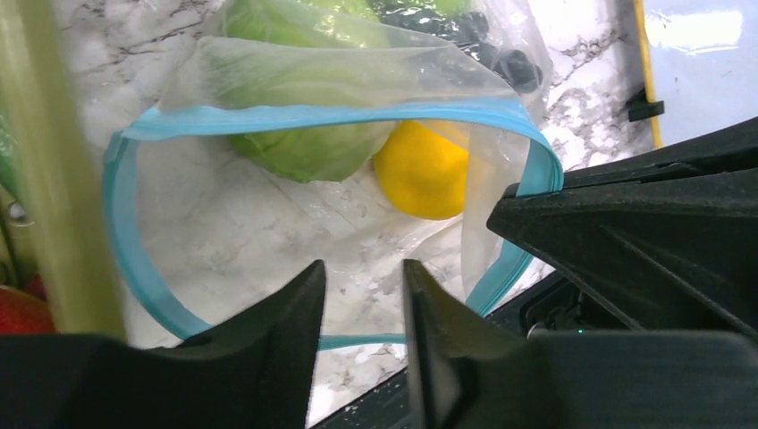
Question: Nudging the blue strip near x=501, y=113 sideways with fingers on its right side in the camera's view: toward the gripper or away from the gripper?
A: toward the gripper
B: away from the gripper
Answer: A

Question: To measure how far the blue strip near x=501, y=113 is from the gripper, holding the tape's zero end at the gripper, which way would the tape run as seen from the camera, left or right?
A: left
B: right
Answer: B

Question: To focus on the blue strip near x=501, y=113 instead of the yellow fruit near x=419, y=160, should a photographer set the lens farther or nearer?
A: nearer
B: farther
Answer: A

Question: First claim: the blue strip near x=501, y=113 is not nearer the camera than the yellow fruit near x=419, y=160. Second claim: the yellow fruit near x=419, y=160 is not nearer the camera than the blue strip near x=501, y=113. Which is mistaken, the first claim or the second claim?
A: the first claim
B: the second claim
Answer: A

